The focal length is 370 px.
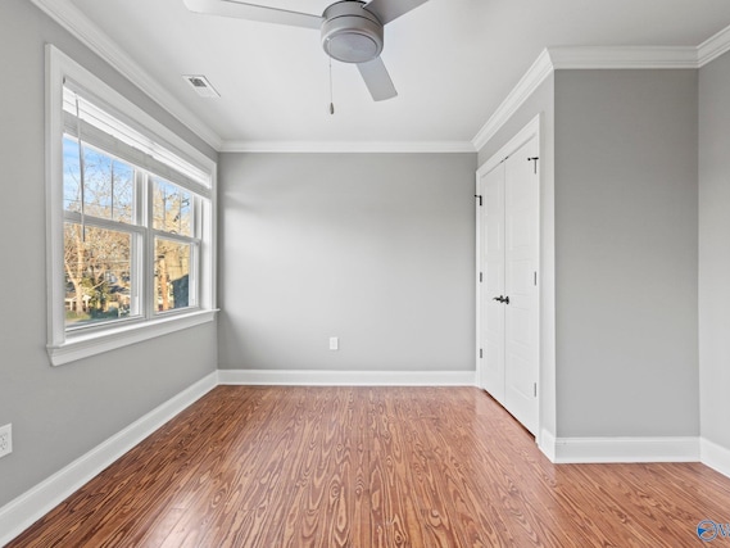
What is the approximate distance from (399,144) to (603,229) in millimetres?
2149

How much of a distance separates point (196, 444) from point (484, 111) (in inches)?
131

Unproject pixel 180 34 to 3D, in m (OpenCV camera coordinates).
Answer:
(-1.04, -1.35, 2.08)

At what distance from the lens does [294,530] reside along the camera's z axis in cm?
165

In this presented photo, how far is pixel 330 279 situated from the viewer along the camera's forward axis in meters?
3.84

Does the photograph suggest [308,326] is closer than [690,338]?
No

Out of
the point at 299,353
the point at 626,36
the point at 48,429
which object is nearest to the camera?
the point at 48,429

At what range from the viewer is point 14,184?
1.65 metres

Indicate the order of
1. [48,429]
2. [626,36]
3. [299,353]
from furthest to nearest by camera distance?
[299,353] > [626,36] > [48,429]

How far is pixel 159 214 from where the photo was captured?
2.98 metres

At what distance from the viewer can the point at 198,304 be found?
3656 millimetres

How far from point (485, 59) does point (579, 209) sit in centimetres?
111

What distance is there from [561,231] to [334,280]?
2203 mm

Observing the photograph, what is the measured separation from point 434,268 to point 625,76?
213cm

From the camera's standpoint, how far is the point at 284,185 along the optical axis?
3.84 meters

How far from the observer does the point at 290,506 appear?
1823mm

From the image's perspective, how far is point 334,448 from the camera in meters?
2.42

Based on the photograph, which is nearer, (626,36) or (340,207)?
(626,36)

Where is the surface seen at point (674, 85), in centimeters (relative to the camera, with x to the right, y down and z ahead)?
(190, -116, 228)

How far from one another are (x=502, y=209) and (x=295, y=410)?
95.9 inches

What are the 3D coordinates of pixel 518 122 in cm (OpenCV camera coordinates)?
(117, -115, 280)

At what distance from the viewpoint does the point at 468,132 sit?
11.7ft

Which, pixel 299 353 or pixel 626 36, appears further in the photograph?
pixel 299 353
